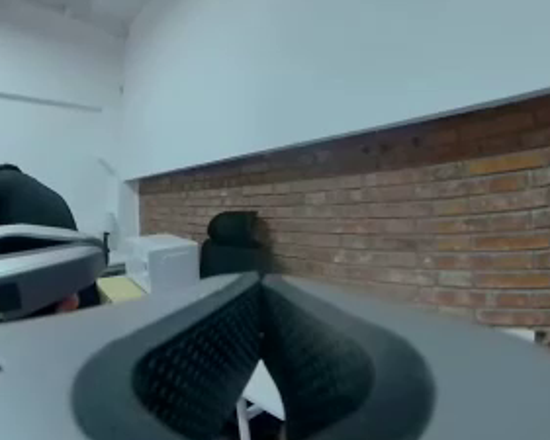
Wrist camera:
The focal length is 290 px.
Query: What's the camera depth reading for the spot at pixel (x=71, y=12)? I need it in feet. Return JSON.
Result: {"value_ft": 6.5}
Query: Does the spot at pixel (x=361, y=216) appear closer to the camera than the spot at pixel (x=143, y=153) in this picture? Return JSON.
Result: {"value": true}
Query: The spot at pixel (x=382, y=235): less than 2.4 feet from camera? Return JSON.
Result: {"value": false}
Query: How far back from the lens is the spot at pixel (x=288, y=167)? I need it in feet. Return JSON.
Result: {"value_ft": 4.4}
Query: closer to camera: the spot at pixel (x=100, y=42) or the spot at pixel (x=179, y=253)? Return JSON.
Result: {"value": "spot at pixel (x=179, y=253)"}
